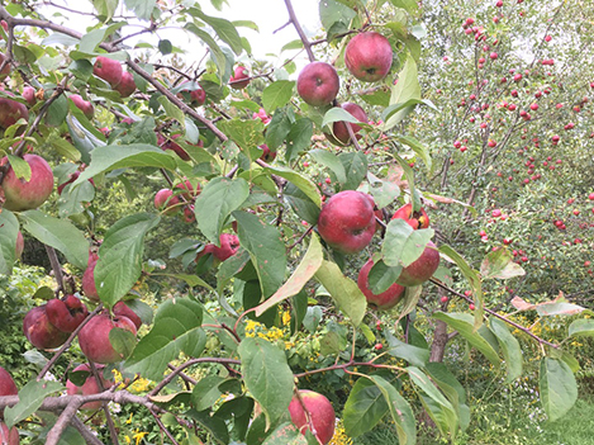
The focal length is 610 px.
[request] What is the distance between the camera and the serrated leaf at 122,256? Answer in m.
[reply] The serrated leaf at 122,256 sits about 0.538 meters away.
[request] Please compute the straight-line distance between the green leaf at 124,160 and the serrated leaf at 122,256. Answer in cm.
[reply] They're about 8.6 centimeters apart.
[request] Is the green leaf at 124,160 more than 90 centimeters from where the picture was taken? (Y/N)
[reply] N
